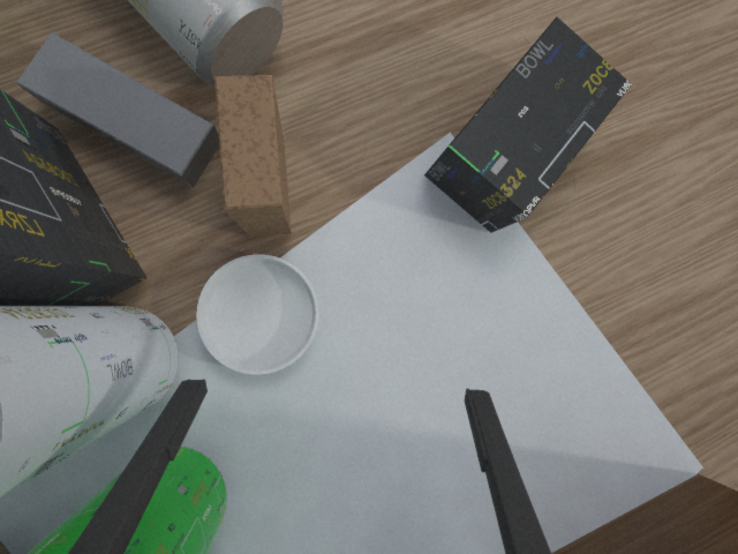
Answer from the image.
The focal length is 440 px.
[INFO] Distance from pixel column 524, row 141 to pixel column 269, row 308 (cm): 15 centimetres
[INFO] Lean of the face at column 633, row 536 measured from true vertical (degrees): 0 deg
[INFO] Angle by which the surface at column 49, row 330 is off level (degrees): 90 deg
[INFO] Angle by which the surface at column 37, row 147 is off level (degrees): 90 deg
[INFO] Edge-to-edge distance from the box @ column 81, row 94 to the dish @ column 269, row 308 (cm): 5 centimetres
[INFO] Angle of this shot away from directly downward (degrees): 8 deg
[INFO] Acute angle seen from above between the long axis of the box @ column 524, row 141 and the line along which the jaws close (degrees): 52 deg
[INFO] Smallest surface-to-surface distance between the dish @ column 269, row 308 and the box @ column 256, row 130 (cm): 1 centimetre
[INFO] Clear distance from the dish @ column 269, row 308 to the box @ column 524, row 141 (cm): 9 centimetres
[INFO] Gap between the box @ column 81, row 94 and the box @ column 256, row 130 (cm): 1 centimetre
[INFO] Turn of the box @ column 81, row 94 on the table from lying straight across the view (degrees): 29 deg
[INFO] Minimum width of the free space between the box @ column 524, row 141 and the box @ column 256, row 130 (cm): 8 centimetres
